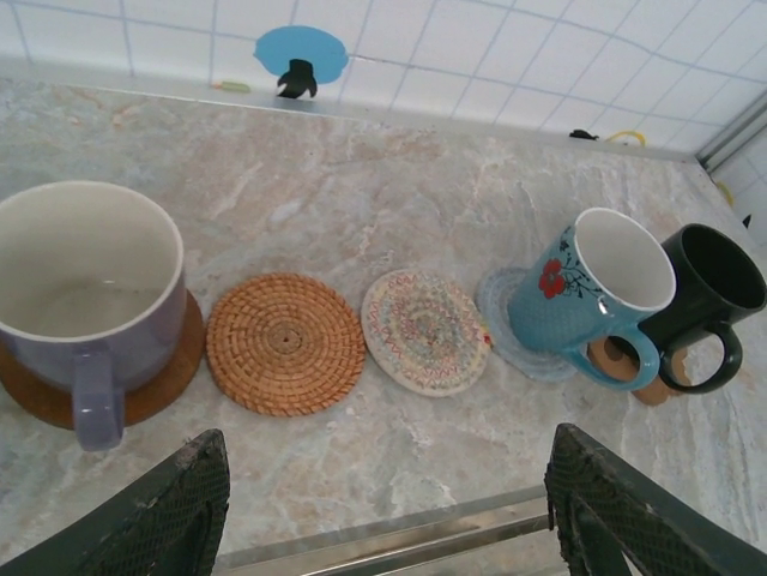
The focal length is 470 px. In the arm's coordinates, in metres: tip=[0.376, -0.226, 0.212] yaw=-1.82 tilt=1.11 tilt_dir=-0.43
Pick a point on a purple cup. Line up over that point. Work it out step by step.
Purple cup: pixel (84, 294)
Going straight down, the gripper lands at: (263, 550)
Error right in the image ≈ -0.124 m
Error up in the image ≈ 0.128 m
Image right, in the arm's axes = (cos(yaw), sin(yaw)) = (cos(-1.82), sin(-1.82)) = (-0.247, -0.969)
Image up, in the arm's axes = (-sin(yaw), cos(yaw)) = (0.969, -0.247)
Move = error right × image right + error up × image up = -0.124 × (-0.247, -0.969) + 0.128 × (0.969, -0.247) = (0.155, 0.089) m
Target = tip + move = (0.376, -0.226) + (0.155, 0.089) = (0.531, -0.137) m
Distance to move = √(0.155² + 0.089²) = 0.179 m
Lined up already (within 0.02 m)? 0.179 ≥ 0.02, so no
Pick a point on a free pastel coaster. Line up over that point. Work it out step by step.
Free pastel coaster: pixel (424, 330)
Going straight down, the gripper lands at: (263, 550)
Error right in the image ≈ 0.100 m
Error up in the image ≈ 0.149 m
Image right, in the arm's axes = (cos(yaw), sin(yaw)) = (cos(-1.82), sin(-1.82)) = (-0.247, -0.969)
Image up, in the arm's axes = (-sin(yaw), cos(yaw)) = (0.969, -0.247)
Move = error right × image right + error up × image up = 0.100 × (-0.247, -0.969) + 0.149 × (0.969, -0.247) = (0.120, -0.134) m
Target = tip + move = (0.376, -0.226) + (0.120, -0.134) = (0.496, -0.360) m
Distance to move = √(0.120² + (-0.134)²) = 0.180 m
Lined up already (within 0.02 m)? 0.180 ≥ 0.02, so no
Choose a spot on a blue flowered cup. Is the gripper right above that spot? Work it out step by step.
Blue flowered cup: pixel (590, 294)
Going straight down, the gripper lands at: (263, 550)
Error right in the image ≈ 0.172 m
Error up in the image ≈ 0.138 m
Image right, in the arm's axes = (cos(yaw), sin(yaw)) = (cos(-1.82), sin(-1.82)) = (-0.247, -0.969)
Image up, in the arm's axes = (-sin(yaw), cos(yaw)) = (0.969, -0.247)
Move = error right × image right + error up × image up = 0.172 × (-0.247, -0.969) + 0.138 × (0.969, -0.247) = (0.091, -0.201) m
Target = tip + move = (0.376, -0.226) + (0.091, -0.201) = (0.467, -0.427) m
Distance to move = √(0.091² + (-0.201)²) = 0.221 m
Lined up (within 0.02 m)? 0.221 ≥ 0.02, so no
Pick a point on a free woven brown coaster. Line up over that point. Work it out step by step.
Free woven brown coaster: pixel (287, 343)
Going straight down, the gripper lands at: (263, 550)
Error right in the image ≈ -0.001 m
Error up in the image ≈ 0.123 m
Image right, in the arm's axes = (cos(yaw), sin(yaw)) = (cos(-1.82), sin(-1.82)) = (-0.247, -0.969)
Image up, in the arm's axes = (-sin(yaw), cos(yaw)) = (0.969, -0.247)
Move = error right × image right + error up × image up = -0.001 × (-0.247, -0.969) + 0.123 × (0.969, -0.247) = (0.119, -0.029) m
Target = tip + move = (0.376, -0.226) + (0.119, -0.029) = (0.495, -0.255) m
Distance to move = √(0.119² + (-0.029)²) = 0.122 m
Lined up already (within 0.02 m)? 0.122 ≥ 0.02, so no
